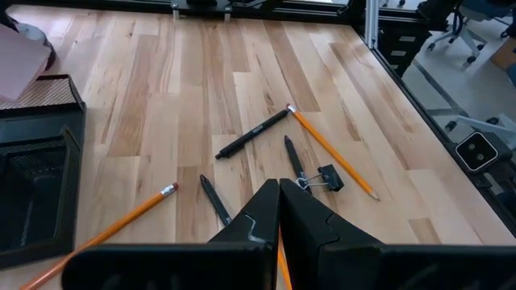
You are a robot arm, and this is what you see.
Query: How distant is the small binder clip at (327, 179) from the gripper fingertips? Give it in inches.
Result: 8.9 in
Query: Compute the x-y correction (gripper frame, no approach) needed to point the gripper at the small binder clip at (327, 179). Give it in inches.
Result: right: 2.9 in, down: 3.6 in
